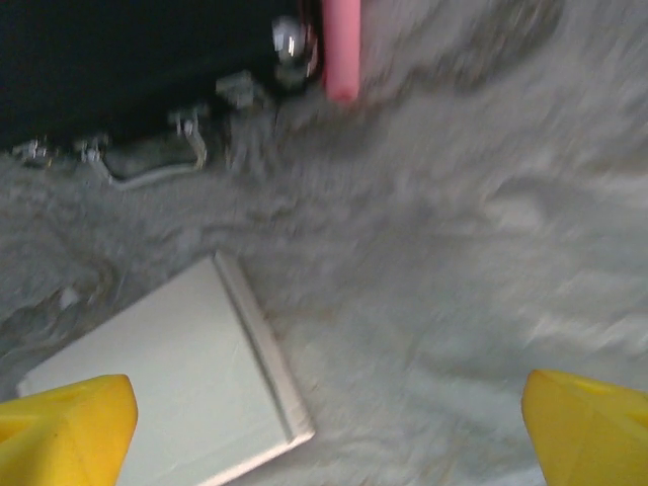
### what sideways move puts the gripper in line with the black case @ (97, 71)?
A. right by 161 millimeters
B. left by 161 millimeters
B.

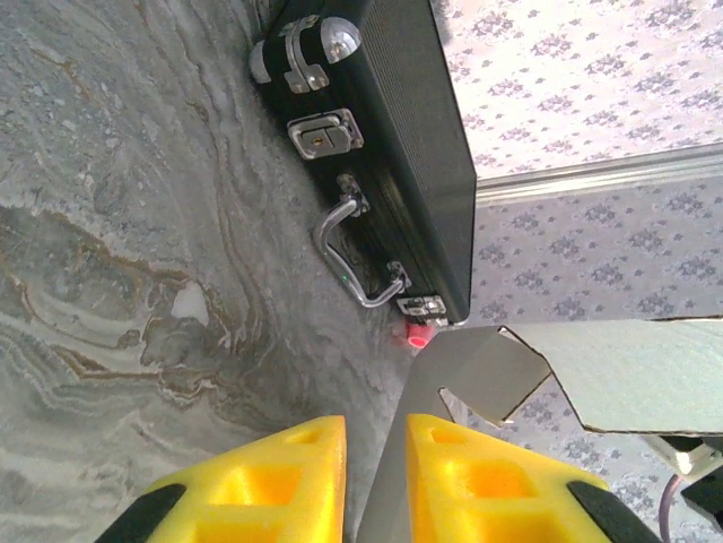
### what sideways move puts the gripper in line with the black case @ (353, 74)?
left by 11 millimeters

